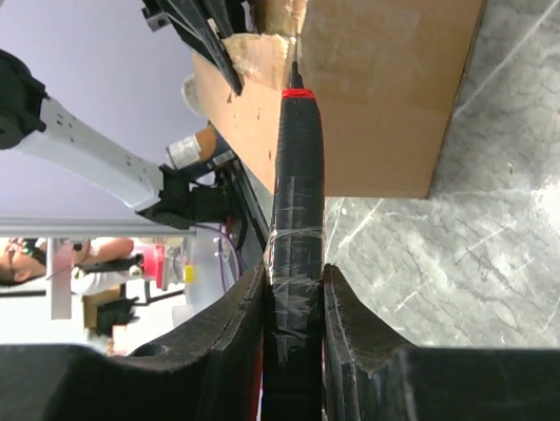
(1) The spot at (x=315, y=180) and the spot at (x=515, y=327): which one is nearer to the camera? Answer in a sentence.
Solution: Comparing the spot at (x=315, y=180) and the spot at (x=515, y=327), the smaller distance from the camera belongs to the spot at (x=315, y=180).
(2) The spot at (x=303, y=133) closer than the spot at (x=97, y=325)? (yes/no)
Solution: yes
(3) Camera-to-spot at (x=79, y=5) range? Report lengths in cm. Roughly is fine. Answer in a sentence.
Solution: The photo places the spot at (x=79, y=5) at a depth of 76 centimetres.
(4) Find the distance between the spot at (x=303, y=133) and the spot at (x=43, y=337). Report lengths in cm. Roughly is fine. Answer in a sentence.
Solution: The distance of the spot at (x=303, y=133) from the spot at (x=43, y=337) is about 349 centimetres.
